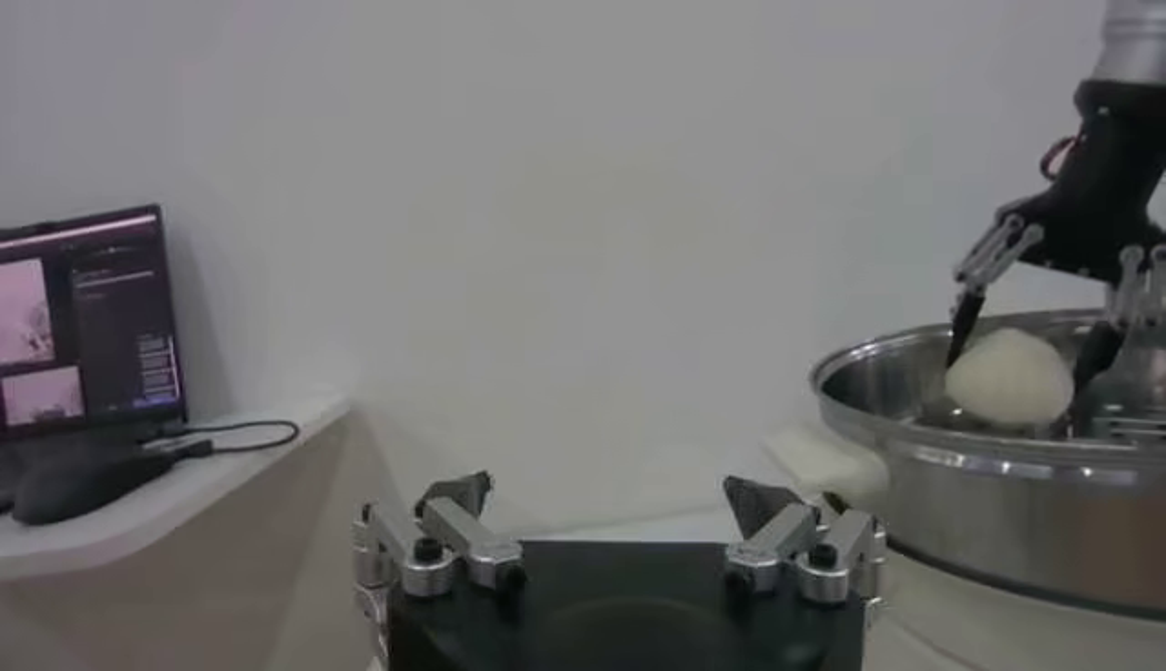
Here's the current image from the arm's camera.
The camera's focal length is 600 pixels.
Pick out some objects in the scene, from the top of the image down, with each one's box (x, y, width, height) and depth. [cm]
- black laptop: [0, 206, 188, 294], 71.6 cm
- stainless steel steamer pot: [771, 312, 395, 306], 25.5 cm
- black computer mouse: [13, 452, 166, 73], 44.8 cm

